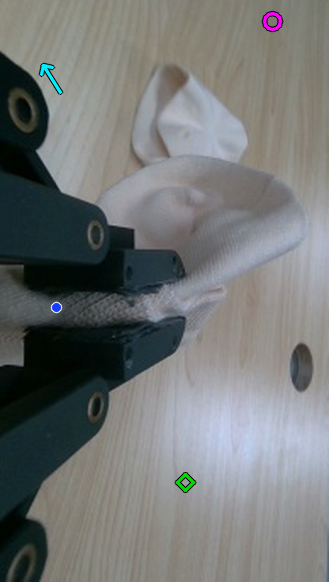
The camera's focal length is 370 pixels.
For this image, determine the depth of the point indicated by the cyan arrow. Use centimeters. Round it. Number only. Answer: 20
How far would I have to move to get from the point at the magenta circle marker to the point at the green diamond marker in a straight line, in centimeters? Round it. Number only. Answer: 46
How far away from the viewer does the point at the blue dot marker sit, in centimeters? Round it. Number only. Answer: 8
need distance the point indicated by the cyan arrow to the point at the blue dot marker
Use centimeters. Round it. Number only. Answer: 18
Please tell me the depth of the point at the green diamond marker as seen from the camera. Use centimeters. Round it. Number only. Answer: 27
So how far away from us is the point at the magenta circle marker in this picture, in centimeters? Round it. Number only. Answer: 38
